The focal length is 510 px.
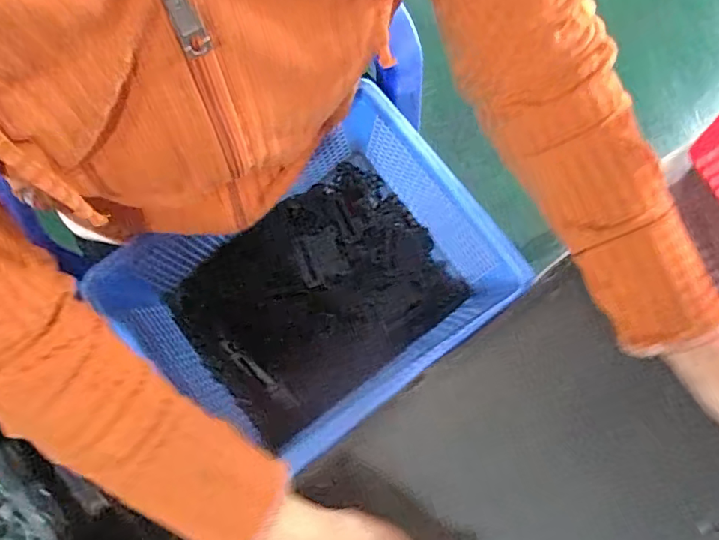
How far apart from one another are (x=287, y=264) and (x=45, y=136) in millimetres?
292

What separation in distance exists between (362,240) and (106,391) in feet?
0.872

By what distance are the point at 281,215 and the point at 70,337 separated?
0.741 feet

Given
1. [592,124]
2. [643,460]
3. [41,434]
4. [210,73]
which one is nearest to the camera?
[210,73]

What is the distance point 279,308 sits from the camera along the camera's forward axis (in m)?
0.490

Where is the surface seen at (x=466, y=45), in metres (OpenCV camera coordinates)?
(0.065, -0.137, 0.314)

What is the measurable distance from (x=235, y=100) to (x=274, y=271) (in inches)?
10.09

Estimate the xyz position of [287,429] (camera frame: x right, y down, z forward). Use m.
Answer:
(-0.068, 0.151, 0.486)

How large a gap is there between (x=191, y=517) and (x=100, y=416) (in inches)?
3.07

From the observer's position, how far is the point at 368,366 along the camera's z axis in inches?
19.14

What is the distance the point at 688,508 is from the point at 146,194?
45.0 centimetres

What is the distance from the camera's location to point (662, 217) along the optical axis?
33.2 cm

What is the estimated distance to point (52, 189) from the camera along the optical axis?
227 millimetres

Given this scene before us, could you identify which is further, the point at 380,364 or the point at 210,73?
the point at 380,364

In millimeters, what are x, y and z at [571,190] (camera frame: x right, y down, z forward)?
(142, -53, 344)

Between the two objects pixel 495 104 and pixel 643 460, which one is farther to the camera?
pixel 643 460

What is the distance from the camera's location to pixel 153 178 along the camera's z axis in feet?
0.892

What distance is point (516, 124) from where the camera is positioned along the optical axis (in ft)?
1.136

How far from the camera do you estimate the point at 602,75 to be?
1.052 feet

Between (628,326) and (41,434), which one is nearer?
(41,434)

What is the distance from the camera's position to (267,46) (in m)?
0.233

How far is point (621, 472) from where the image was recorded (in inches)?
16.95

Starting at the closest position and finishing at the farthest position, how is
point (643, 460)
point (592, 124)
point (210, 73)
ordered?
point (210, 73), point (592, 124), point (643, 460)
